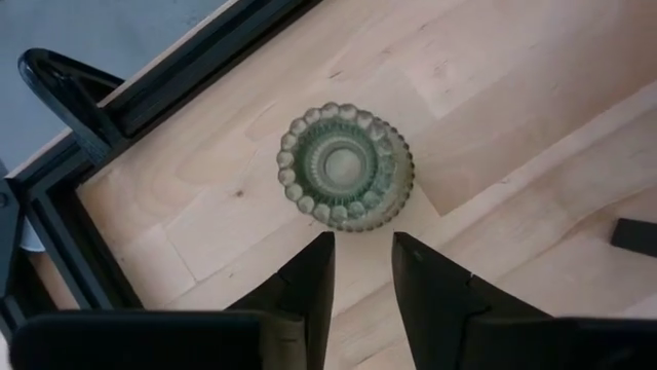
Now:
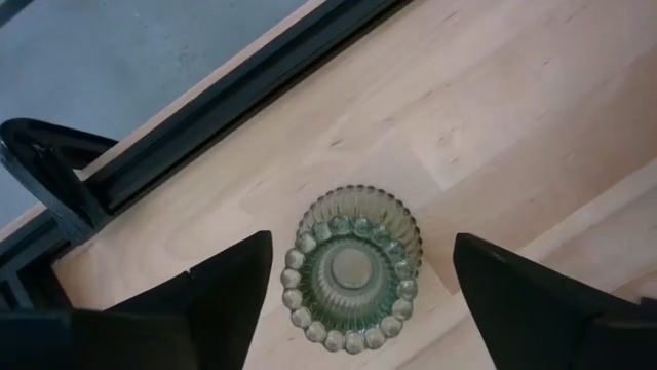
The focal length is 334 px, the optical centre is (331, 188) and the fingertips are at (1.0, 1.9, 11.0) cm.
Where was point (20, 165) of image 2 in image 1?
[44, 88]
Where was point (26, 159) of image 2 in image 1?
[49, 83]
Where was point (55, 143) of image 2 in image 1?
[74, 74]
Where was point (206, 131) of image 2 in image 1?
[211, 63]
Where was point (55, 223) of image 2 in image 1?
[78, 146]
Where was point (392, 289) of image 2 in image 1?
[374, 174]
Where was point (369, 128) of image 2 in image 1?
[367, 60]
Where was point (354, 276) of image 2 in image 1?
[347, 175]
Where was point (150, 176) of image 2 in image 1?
[162, 105]
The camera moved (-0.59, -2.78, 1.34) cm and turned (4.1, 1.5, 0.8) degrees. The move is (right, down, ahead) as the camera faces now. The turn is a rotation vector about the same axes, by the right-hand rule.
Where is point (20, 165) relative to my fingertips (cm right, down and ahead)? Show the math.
In image 1: (44, 88)
Lens distortion: small
Corrected for the turn = (44, 88) rotated by (-4.1, -1.5, -0.8) degrees = (33, 116)
Parallax in y = 116 - 165 = -49 px
Pixels from centre = 116 - 188 = -72 px
Depth = (focal length * move down - pixels from centre * move ahead) / parallax = (334 * (-2.78) - (-72) * 1.34) / (-49) = (-928.52 - (-96.48)) / (-49) = -832.04 / (-49) = 17.0 cm
Right of the camera ~ -16.1 cm
Down from the camera ~ -1.2 cm
From the fingertips = (right, down, depth) - fingertips = (-16.1, -1.2, 17.0) - (1.0, 1.9, 11.0) = (-17.1, -3.1, 6.0) cm
If I closed now, would that point be between the fingertips? no
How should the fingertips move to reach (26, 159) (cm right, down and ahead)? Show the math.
In image 1: (49, 83)
Lens distortion: small
Corrected for the turn = (49, 83) rotated by (-4.1, -1.5, -0.8) degrees = (38, 111)
Parallax in y = 111 - 159 = -48 px
Pixels from centre = 111 - 188 = -77 px
Depth = (focal length * move down - pixels from centre * move ahead) / parallax = (334 * (-2.78) - (-77) * 1.34) / (-48) = (-928.52 - (-103.18)) / (-48) = -825.34 / (-48) = 17.2 cm
Right of the camera ~ -16.0 cm
Down from the camera ~ -1.5 cm
From the fingertips = (right, down, depth) - fingertips = (-16.0, -1.5, 17.2) - (1.0, 1.9, 11.0) = (-17.0, -3.4, 6.2) cm
If I closed now, would that point be between the fingertips? no
